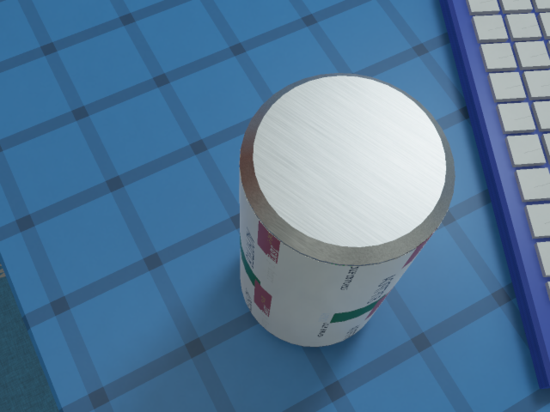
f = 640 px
please estimate depth for the can @ 336,202 185 mm.
What's the depth to point 121,308? 293 mm.
Is it point 127,338 or point 531,29 that's farther from the camera? Point 531,29.
For this image, determine the depth of point 377,200. 186 mm.
Point 481,260 — depth? 311 mm.
point 414,39 vs point 369,293, which is further away Point 414,39.
Based on this photo, what's the distance between point 369,293 and the can @ 336,202? 44 mm.
